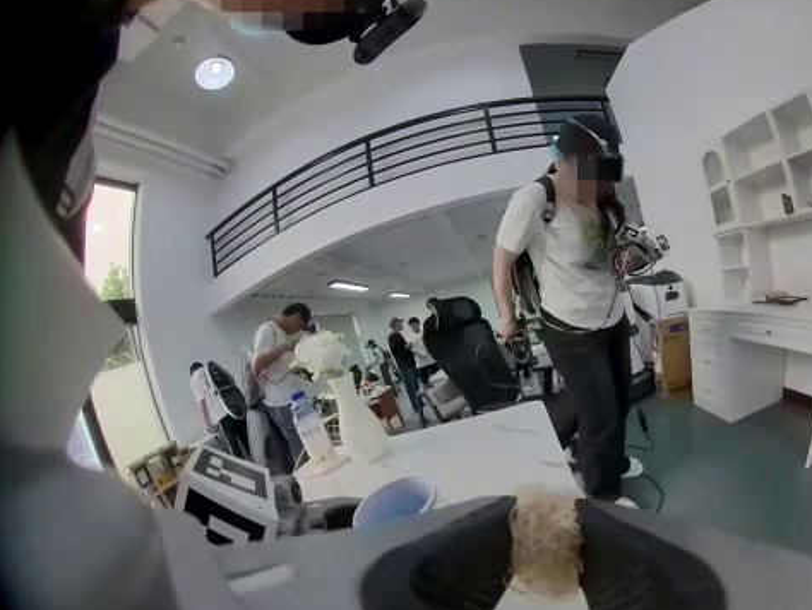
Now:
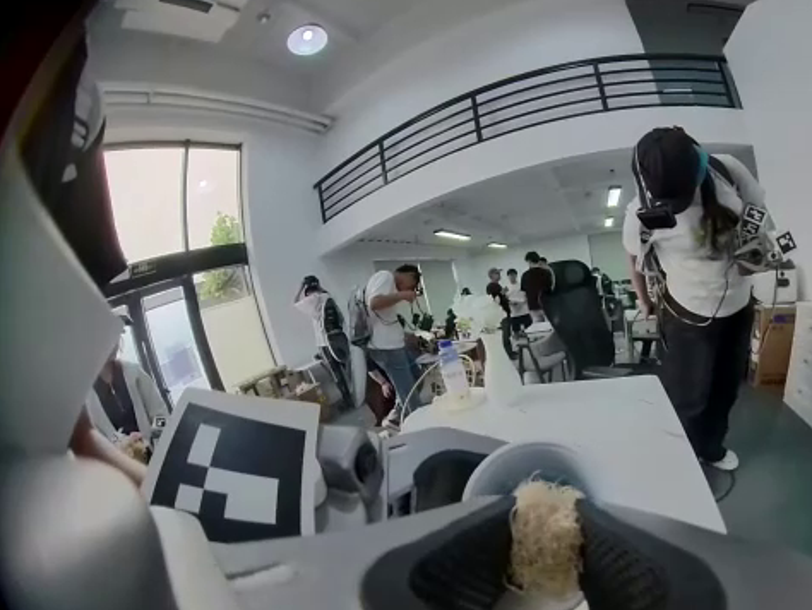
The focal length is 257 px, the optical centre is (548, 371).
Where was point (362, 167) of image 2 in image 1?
[255, 215]
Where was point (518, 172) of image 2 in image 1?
[410, 216]
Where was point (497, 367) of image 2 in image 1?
[356, 422]
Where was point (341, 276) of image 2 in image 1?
[233, 338]
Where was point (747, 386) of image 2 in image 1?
[657, 397]
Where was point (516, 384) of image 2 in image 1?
[380, 437]
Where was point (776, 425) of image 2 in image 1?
[693, 428]
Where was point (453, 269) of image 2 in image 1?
[354, 323]
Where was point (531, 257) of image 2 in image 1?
[432, 303]
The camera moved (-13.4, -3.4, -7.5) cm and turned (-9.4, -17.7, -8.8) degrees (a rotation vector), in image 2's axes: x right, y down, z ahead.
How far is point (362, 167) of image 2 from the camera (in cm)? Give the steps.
Same point in image 1: (255, 215)
Lens distortion: too large to triangulate
Depth by eye ~ 282.7 cm
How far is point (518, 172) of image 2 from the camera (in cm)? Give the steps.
Same point in image 1: (410, 216)
Lens distortion: too large to triangulate
Depth by eye ~ 253.1 cm
